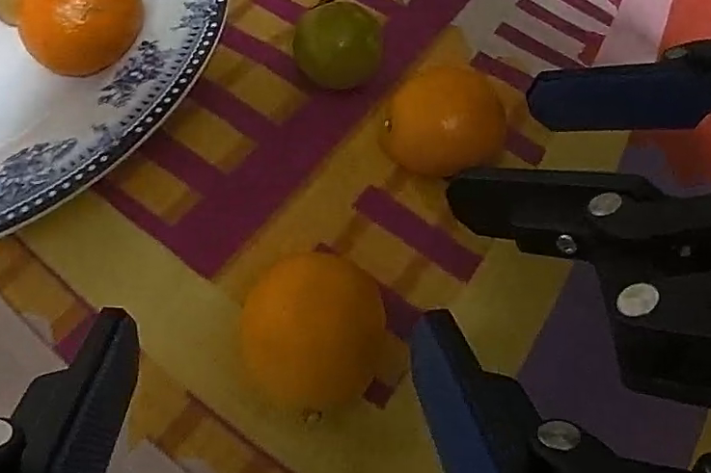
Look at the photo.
**Question:** To place the blue-and-white plate @ column 127, row 134 at the green mandarin, which direction across the image would it travel, left or right?
**Answer:** right

**Question:** To reach the blue-and-white plate @ column 127, row 134 in this image, which way should the green mandarin go vertically?
**Answer:** down

**Question:** Is the width of the green mandarin shorter than 70 mm? (Y/N)
**Answer:** Y

